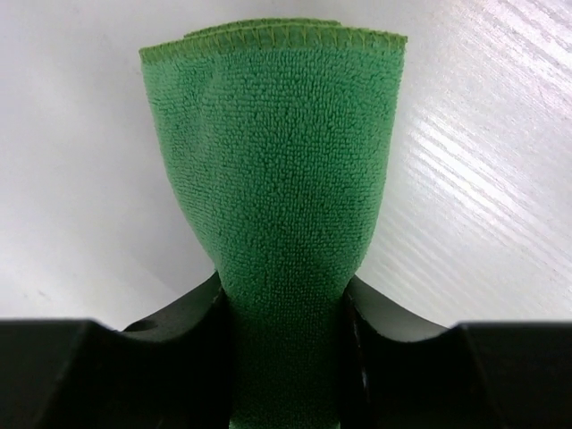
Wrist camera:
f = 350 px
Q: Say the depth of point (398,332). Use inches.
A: 2.5
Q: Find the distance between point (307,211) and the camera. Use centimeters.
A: 9.1
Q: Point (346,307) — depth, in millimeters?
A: 93
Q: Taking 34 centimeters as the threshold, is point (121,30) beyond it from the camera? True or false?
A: False.
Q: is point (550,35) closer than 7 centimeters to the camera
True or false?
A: False.
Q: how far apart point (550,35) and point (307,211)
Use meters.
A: 0.116
